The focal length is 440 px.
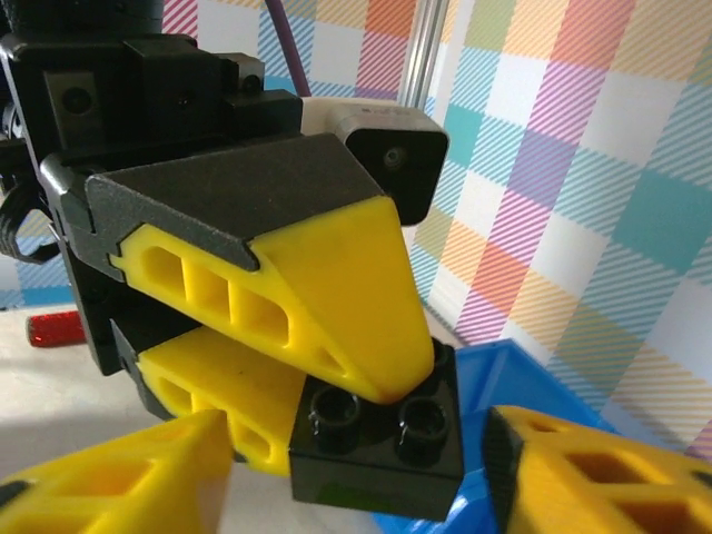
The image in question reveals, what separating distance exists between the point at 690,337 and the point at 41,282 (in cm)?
87.2

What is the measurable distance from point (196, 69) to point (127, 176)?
0.138ft

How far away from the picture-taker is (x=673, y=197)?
1.491 ft

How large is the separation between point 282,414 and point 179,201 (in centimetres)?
5.4

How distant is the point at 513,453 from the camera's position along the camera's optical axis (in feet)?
0.26

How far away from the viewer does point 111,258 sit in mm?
91

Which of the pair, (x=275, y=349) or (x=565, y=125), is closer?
(x=275, y=349)

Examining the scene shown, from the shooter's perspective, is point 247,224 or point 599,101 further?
point 599,101

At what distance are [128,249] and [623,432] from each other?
0.60 metres

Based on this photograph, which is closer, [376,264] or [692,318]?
[376,264]

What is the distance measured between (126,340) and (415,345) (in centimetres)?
7.7

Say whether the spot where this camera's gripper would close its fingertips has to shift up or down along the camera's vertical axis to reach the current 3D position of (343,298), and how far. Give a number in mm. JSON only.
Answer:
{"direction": "up", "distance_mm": 30}

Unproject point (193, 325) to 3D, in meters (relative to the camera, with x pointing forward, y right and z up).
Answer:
(0.121, -0.044, -0.016)

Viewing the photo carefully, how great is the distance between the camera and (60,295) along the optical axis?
0.70 m

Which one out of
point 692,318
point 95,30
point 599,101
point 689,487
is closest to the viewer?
point 689,487

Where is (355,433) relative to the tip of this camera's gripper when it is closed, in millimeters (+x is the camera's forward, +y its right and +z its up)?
(-11, -1, 4)

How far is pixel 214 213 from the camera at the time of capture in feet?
0.25

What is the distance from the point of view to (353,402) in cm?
8.5

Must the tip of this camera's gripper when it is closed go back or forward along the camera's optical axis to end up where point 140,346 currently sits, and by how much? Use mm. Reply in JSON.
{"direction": "forward", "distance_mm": 20}

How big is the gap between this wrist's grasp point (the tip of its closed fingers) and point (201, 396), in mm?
40

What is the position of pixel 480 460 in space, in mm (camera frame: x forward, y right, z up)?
(511, 152, -225)

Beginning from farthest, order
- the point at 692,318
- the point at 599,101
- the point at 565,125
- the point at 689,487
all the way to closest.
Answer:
1. the point at 565,125
2. the point at 599,101
3. the point at 692,318
4. the point at 689,487

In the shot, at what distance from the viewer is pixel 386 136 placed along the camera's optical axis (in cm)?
15.1

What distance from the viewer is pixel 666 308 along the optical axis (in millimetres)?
467

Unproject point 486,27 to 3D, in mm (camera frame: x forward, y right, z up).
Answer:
(654, 205, 364)

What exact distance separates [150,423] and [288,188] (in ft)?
1.61

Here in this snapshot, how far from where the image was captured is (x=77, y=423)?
1.535 ft
